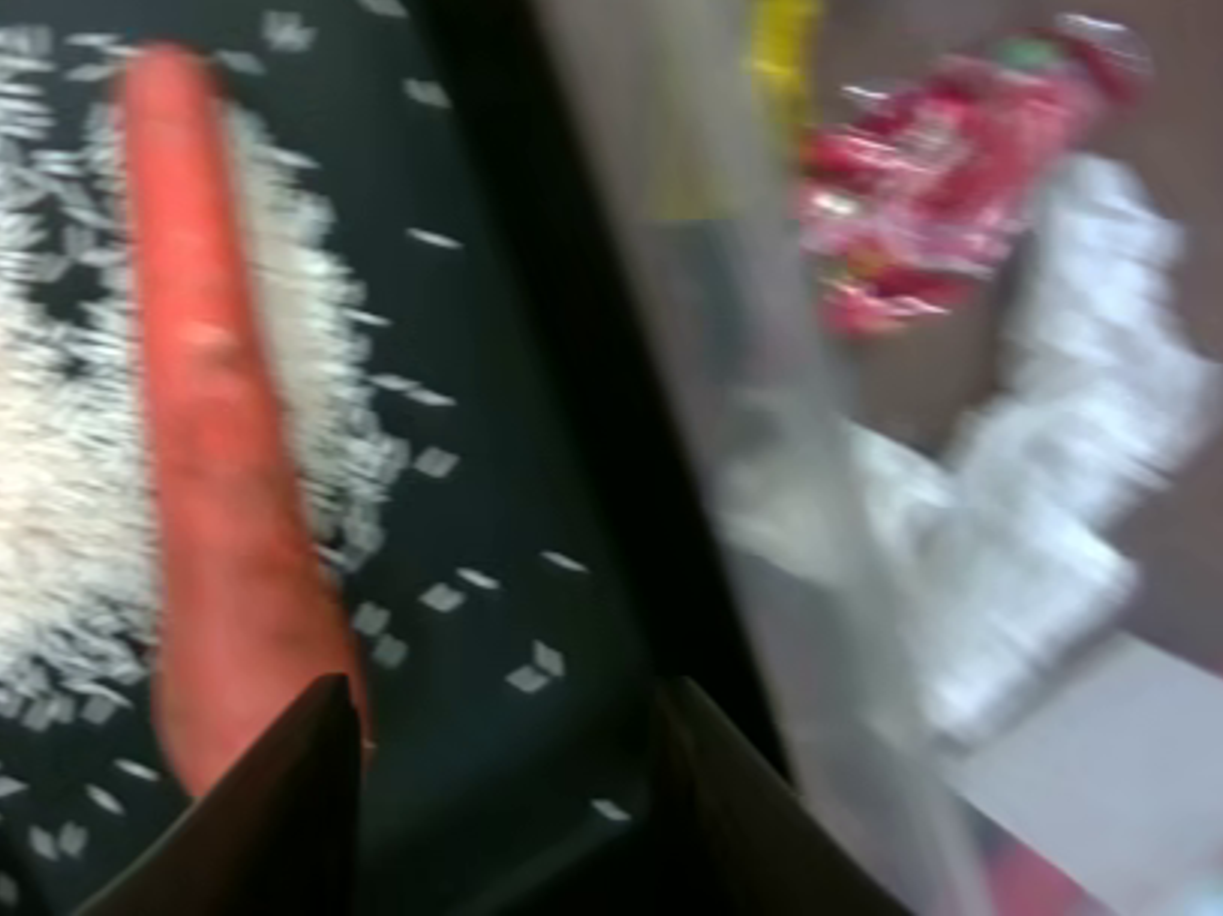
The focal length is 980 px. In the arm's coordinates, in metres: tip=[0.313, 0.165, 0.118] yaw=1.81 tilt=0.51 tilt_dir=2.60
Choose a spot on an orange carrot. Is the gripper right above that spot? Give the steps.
Orange carrot: pixel (253, 614)
Going straight down, the gripper lands at: (307, 492)
Offset right in the image ≈ -0.013 m
Offset up in the image ≈ -0.019 m
Image right, in the arm's axes = (cos(yaw), sin(yaw)) = (cos(1.81), sin(1.81)) = (-0.237, 0.972)
Image up, in the arm's axes = (-sin(yaw), cos(yaw)) = (-0.972, -0.237)
Move = offset right × image right + offset up × image up = -0.013 × (-0.237, 0.972) + (-0.019) × (-0.972, -0.237) = (0.022, -0.008) m
Goal = tip + move = (0.313, 0.165) + (0.022, -0.008) = (0.335, 0.157) m
Distance to move = √(0.022² + (-0.008)²) = 0.023 m
Lined up (within 0.02 m)? 0.023 ≥ 0.02, so no
